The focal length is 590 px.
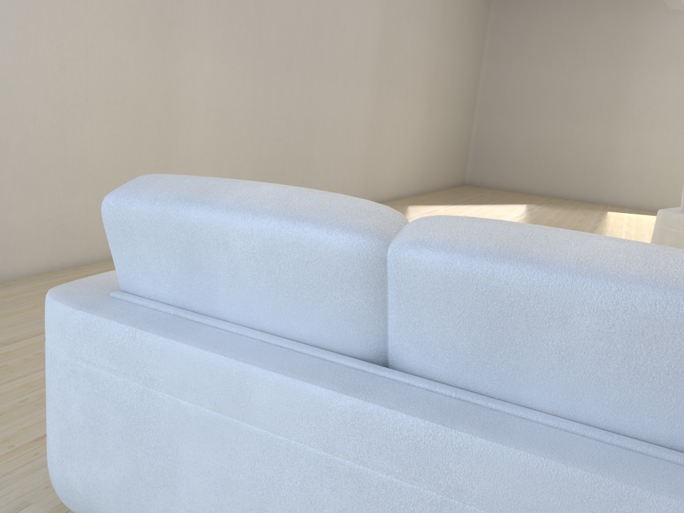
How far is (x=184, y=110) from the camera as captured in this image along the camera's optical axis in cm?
403

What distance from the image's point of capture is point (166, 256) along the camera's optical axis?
3.90 ft

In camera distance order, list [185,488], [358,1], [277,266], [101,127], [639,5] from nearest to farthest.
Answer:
[277,266], [185,488], [101,127], [358,1], [639,5]

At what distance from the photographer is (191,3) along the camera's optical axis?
3.90m

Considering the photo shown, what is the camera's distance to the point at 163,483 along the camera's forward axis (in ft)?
3.80

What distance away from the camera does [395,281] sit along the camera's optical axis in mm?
975

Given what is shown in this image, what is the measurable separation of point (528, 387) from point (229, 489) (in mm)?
565

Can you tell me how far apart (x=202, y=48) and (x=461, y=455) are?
381cm

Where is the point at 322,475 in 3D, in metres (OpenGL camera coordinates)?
(-0.03, -0.37, -0.99)

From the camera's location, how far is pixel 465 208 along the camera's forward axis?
785 cm

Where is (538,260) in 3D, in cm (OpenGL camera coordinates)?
(29, -1, -86)

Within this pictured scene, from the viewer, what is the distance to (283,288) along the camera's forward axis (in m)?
1.08

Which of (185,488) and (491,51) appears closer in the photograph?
(185,488)

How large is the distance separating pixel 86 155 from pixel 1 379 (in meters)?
1.69

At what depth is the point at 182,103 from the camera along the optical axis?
4.00m

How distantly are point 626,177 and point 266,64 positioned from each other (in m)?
7.57

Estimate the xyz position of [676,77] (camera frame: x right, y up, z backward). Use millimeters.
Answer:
(5367, 2863, -9491)

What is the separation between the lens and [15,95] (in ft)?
9.63

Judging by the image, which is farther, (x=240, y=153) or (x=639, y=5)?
(x=639, y=5)

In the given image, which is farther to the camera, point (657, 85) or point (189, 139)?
point (657, 85)

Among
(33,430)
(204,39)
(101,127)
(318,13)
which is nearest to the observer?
(33,430)

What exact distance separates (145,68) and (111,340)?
2.92 meters

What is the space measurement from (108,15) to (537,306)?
10.8 feet
